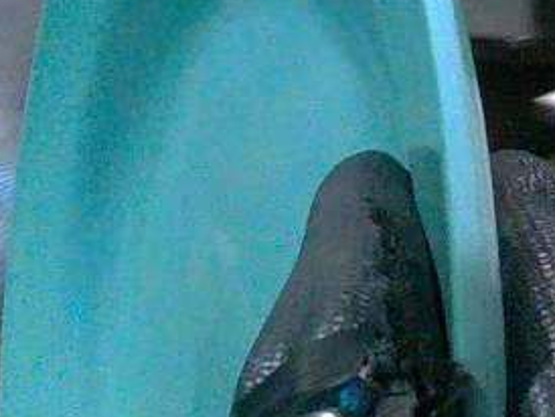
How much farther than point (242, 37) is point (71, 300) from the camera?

6 cm

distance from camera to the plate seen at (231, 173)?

16 cm

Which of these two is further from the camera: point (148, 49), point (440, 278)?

point (148, 49)

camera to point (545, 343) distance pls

6 cm

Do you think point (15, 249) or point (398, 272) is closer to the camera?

point (398, 272)

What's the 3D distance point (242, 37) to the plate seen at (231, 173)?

3 cm

